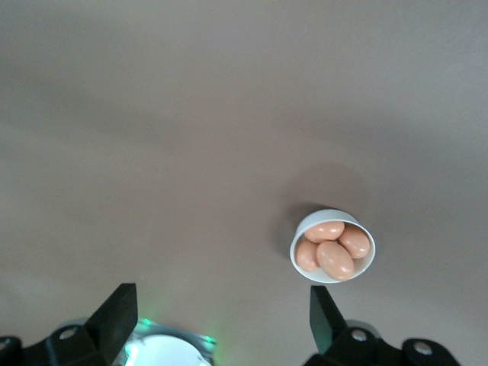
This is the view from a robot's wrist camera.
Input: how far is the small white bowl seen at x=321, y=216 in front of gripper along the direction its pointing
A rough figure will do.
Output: 253mm.
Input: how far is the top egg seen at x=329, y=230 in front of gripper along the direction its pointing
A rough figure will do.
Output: 242mm.
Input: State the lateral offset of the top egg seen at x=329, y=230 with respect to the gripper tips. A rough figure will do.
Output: 130mm to the right.
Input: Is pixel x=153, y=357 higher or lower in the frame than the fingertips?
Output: Lower.
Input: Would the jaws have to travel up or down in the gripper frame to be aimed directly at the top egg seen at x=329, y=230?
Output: Down.
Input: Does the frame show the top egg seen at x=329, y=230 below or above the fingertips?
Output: Above.
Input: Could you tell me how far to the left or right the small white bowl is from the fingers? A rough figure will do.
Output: 120mm to the right.
